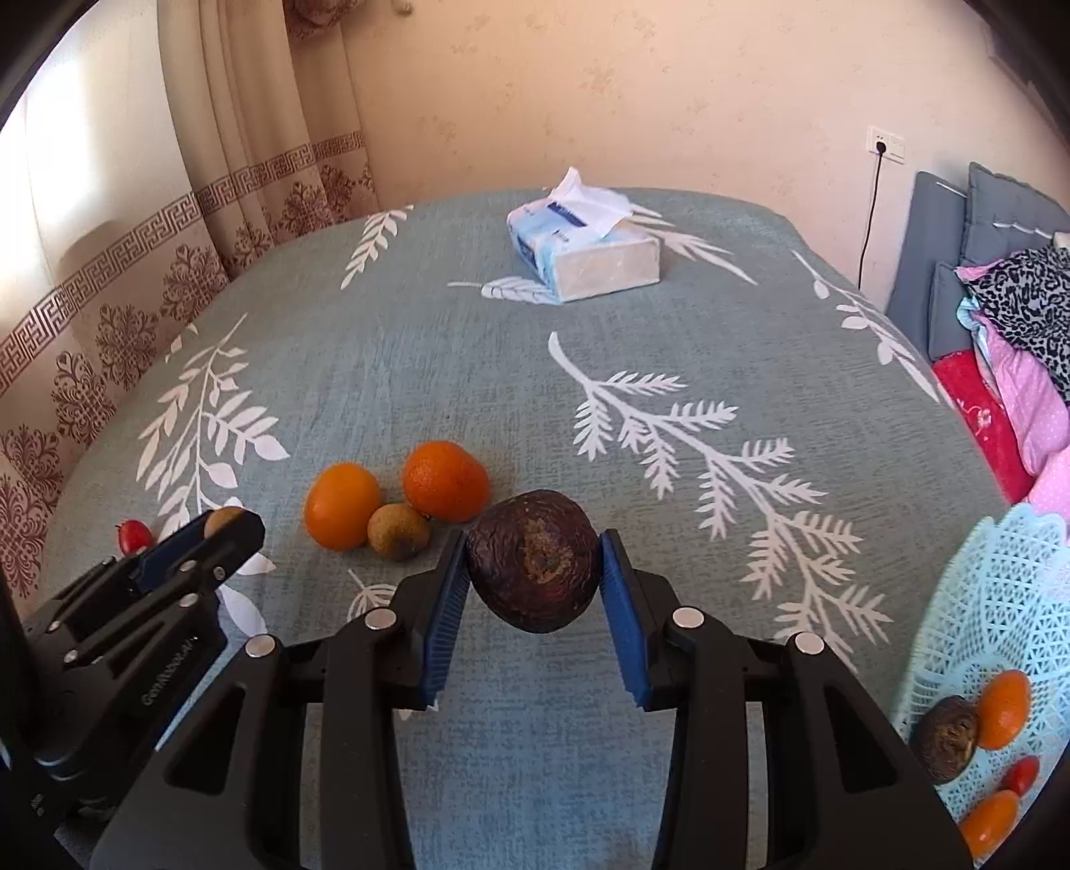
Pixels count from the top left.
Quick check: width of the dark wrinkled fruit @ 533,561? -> Around 3.8 centimetres across.
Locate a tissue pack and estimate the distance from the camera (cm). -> 586,248, 27.5 centimetres
